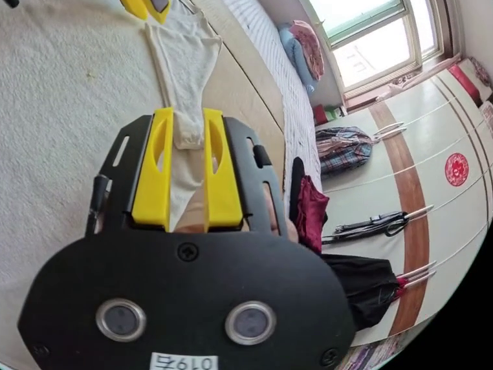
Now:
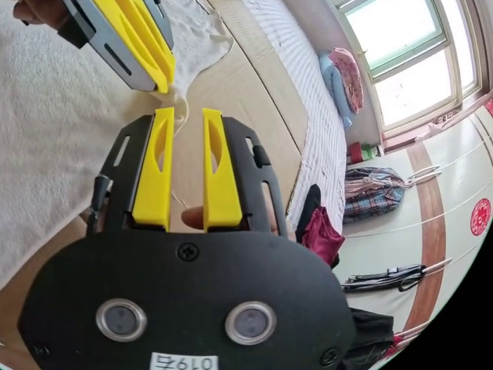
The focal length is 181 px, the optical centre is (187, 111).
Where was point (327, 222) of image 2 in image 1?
[313, 187]
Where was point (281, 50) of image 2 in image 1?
[250, 32]
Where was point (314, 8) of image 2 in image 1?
out of view
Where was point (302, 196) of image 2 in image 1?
[289, 171]
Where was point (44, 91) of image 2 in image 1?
[72, 166]
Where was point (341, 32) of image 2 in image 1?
[298, 4]
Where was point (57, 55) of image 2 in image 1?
[67, 112]
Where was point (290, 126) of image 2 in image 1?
[272, 111]
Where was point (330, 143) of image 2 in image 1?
[300, 114]
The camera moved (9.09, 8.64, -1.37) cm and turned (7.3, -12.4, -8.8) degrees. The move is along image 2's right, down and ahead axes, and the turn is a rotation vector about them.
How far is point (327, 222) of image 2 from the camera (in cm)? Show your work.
In image 1: (313, 187)
Lens distortion: too large to triangulate
Estimated depth ≈ 49.1 cm
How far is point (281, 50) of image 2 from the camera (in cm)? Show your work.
In image 1: (250, 32)
Lens distortion: too large to triangulate
Estimated depth ≈ 89.3 cm
